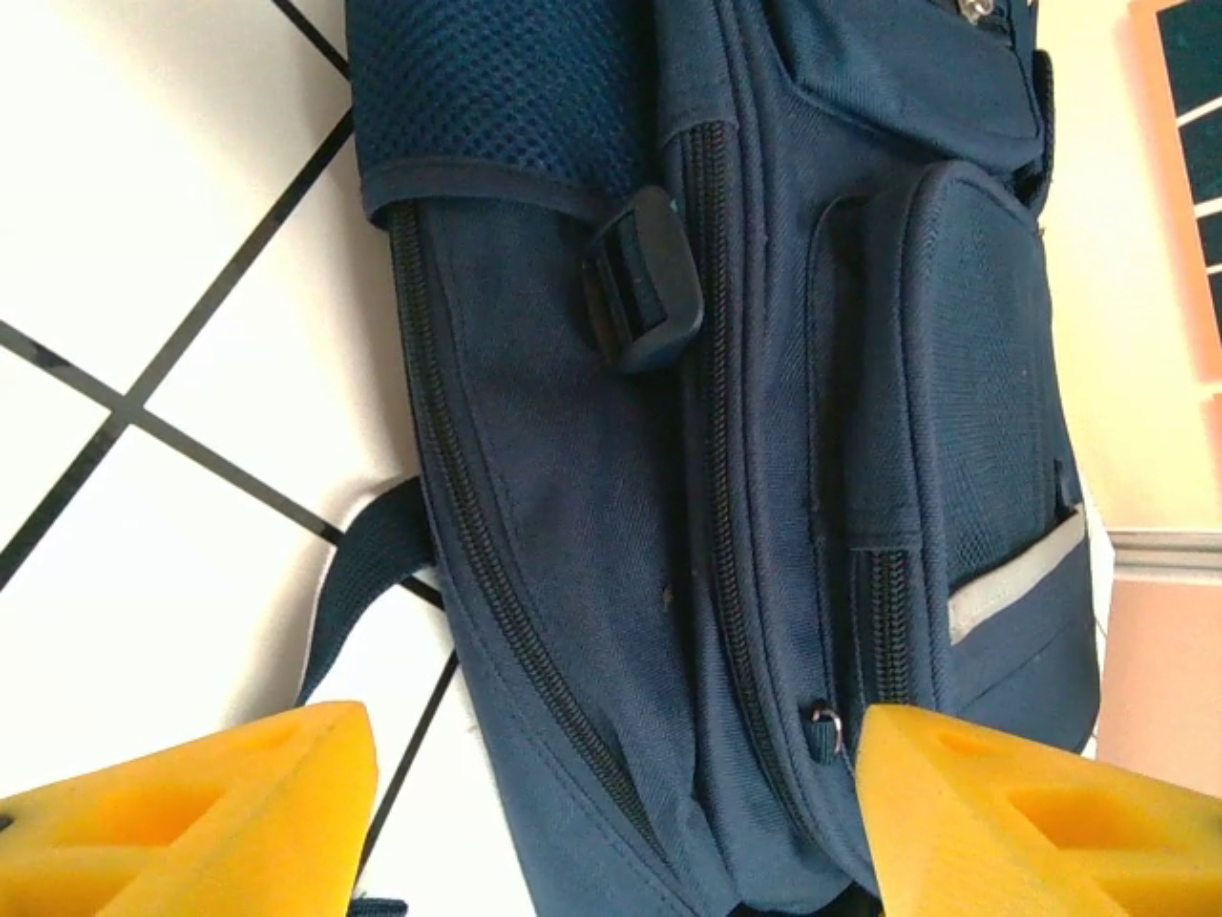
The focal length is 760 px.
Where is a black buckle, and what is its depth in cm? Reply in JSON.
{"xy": [640, 287], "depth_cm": 15.6}
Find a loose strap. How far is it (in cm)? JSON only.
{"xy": [354, 593], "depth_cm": 17.8}
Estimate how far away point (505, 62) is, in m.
0.16
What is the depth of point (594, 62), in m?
0.17
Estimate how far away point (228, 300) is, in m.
0.17
